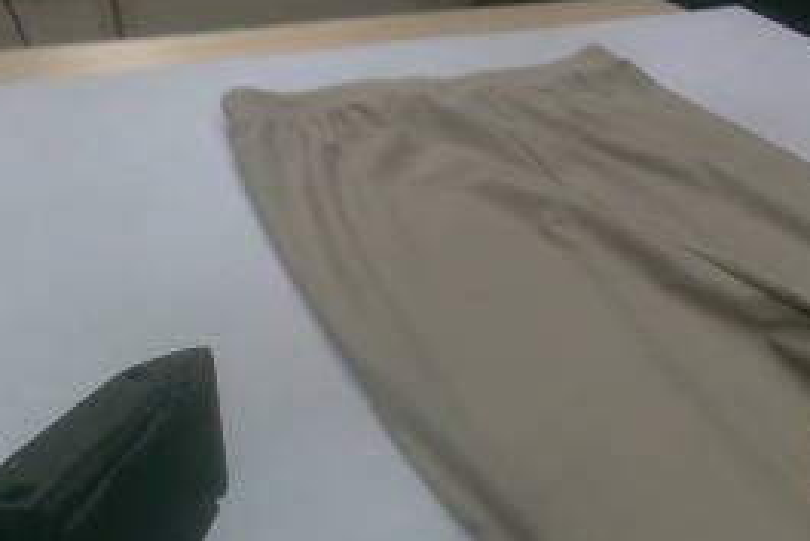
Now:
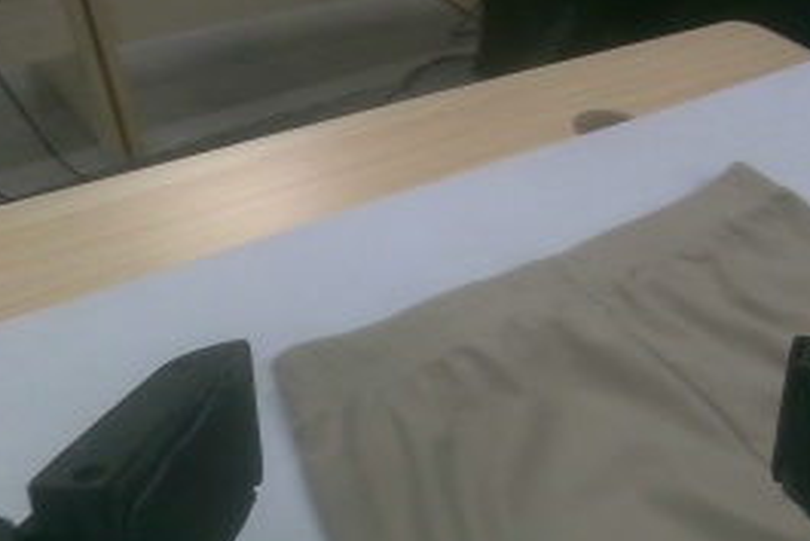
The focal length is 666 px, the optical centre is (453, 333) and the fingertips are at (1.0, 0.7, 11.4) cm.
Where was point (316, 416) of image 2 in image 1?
[246, 120]
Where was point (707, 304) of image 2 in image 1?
[544, 109]
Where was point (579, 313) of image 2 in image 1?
[444, 100]
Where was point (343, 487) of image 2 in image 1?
[258, 155]
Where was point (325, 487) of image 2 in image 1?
[247, 156]
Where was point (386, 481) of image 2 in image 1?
[287, 154]
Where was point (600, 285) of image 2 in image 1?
[465, 91]
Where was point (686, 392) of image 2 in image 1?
[510, 143]
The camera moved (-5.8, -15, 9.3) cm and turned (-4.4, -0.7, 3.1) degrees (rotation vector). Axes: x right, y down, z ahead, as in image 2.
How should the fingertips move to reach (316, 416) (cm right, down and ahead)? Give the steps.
Match in image 1: (246, 120)
Lens distortion: small
Without the rotation = (246, 120) rotated by (4.4, 0.7, -3.1) degrees = (236, 75)
Parallax in y = 75 − 416 = -341 px
Pixels from centre = 75 − 333 = -258 px
Depth = (focal length × move down − pixels from centre × move ahead) / parallax = (666 × (-15) − (-258) × 9.3) / (-341) = (-9990 − (-2399.4)) / (-341) = -7590.6 / (-341) = 22.3 cm
Right of the camera = (x − centre x) × depth / focal length = (316 − 453) × 22.3 / 666 = -4.6 cm
Down from the camera = (y − centre y) × depth / focal length = (416 − 333) × 22.3 / 666 = 2.8 cm
From the fingertips = (right, down, depth) − fingertips = (-4.6, 2.8, 22.3) − (1.0, 0.7, 11.4) = (-5.6, 2.1, 10.9) cm
Between the fingers? no
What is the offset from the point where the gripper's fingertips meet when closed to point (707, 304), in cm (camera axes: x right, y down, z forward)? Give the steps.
Match in image 1: (544, 109)
Lens distortion: small
Without the rotation = (544, 109) rotated by (4.4, 0.7, -3.1) degrees = (541, 45)
Parallax in y = 45 − 304 = -259 px
Pixels from centre = 45 − 333 = -288 px
Depth = (focal length × move down − pixels from centre × move ahead) / parallax = (666 × (-15) − (-288) × 9.3) / (-259) = (-9990 − (-2678.4)) / (-259) = -7311.6 / (-259) = 28.2 cm
Right of the camera = (x − centre x) × depth / focal length = (707 − 453) × 28.2 / 666 = 10.8 cm
Down from the camera = (y − centre y) × depth / focal length = (304 − 333) × 28.2 / 666 = -1.2 cm
From the fingertips = (right, down, depth) − fingertips = (10.8, -1.2, 28.2) − (1.0, 0.7, 11.4) = (9.8, -1.9, 16.8) cm
Between the fingers? no
